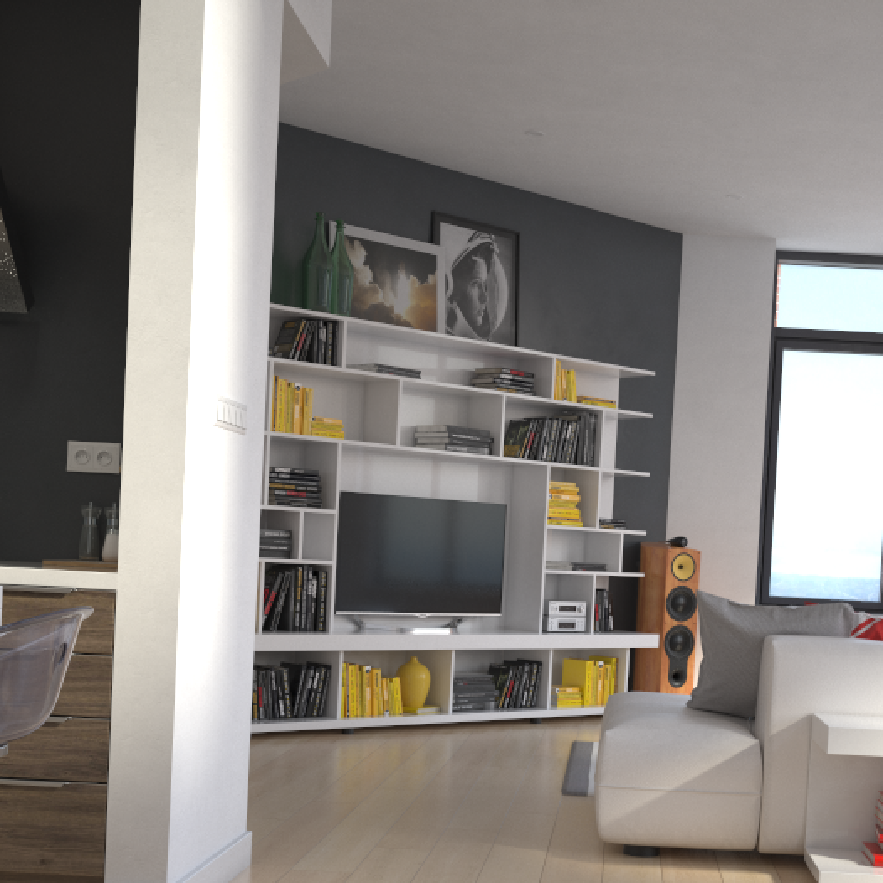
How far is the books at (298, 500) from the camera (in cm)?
730.0
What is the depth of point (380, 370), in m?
7.641
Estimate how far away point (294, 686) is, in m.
7.260
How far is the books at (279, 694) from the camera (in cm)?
722.2
